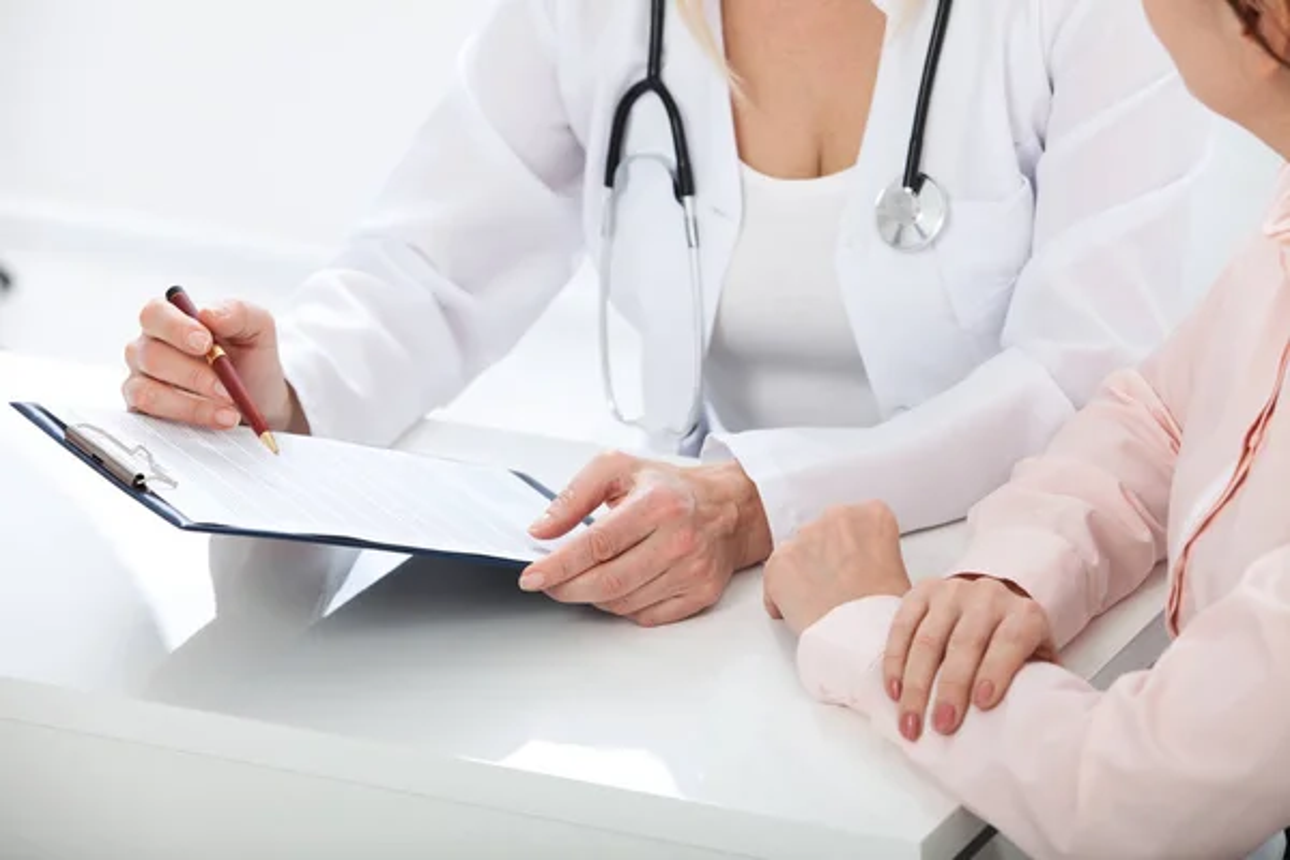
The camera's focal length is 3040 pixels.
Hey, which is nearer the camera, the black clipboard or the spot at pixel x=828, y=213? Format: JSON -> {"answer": "black clipboard"}
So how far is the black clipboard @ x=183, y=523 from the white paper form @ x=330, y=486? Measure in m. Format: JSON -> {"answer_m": 0.18}
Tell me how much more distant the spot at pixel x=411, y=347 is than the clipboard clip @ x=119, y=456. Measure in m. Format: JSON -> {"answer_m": 0.50}
